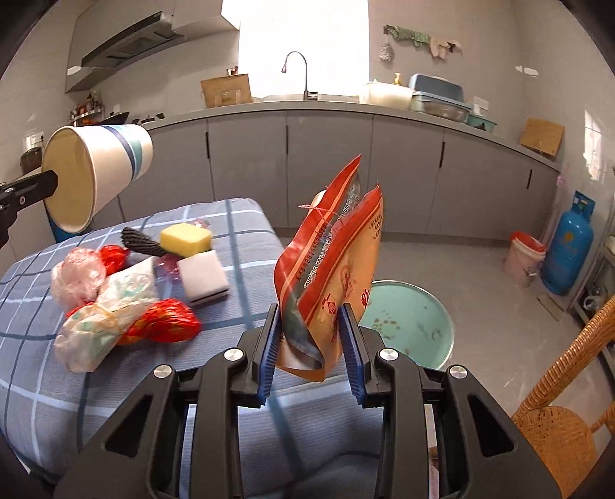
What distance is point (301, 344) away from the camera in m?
0.102

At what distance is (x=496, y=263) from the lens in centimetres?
119.1

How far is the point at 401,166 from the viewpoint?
3.674 feet

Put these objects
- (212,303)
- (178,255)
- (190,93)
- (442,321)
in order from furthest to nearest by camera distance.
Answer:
(190,93), (442,321), (178,255), (212,303)

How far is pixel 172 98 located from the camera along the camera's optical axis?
53.80 inches

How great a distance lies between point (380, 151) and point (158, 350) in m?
1.202

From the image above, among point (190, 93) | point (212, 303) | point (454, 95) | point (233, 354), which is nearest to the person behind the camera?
point (233, 354)

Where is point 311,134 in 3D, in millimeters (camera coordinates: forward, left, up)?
(1066, -16, 576)

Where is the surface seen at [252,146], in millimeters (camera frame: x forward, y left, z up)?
(1104, 286, 540)

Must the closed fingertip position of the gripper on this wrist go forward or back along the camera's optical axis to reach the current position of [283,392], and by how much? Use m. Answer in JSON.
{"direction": "forward", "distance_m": 0.045}

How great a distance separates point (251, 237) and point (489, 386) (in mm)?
919

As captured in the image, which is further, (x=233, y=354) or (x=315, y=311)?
(x=315, y=311)

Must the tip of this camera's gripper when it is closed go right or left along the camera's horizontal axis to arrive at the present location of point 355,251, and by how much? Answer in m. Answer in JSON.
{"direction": "right", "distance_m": 0.023}

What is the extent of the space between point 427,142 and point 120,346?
1.370 meters

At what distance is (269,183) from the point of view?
3.971ft

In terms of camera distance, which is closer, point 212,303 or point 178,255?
point 212,303

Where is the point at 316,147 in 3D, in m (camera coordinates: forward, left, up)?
(1.098, -0.041, 0.519)

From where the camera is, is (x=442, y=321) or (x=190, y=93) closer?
(x=442, y=321)

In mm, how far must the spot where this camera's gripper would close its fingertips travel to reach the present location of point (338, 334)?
23

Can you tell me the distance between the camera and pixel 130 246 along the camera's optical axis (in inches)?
12.34

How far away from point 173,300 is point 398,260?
1.174m

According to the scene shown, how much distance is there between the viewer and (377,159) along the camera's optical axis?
111.1 cm

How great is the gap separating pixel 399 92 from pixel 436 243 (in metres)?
0.938

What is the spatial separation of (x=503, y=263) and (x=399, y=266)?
82.5cm

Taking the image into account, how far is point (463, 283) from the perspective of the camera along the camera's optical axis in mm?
1048

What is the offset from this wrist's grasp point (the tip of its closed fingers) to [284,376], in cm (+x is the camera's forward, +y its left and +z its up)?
(6.0, 2.2, -7.4)

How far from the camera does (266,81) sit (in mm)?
1343
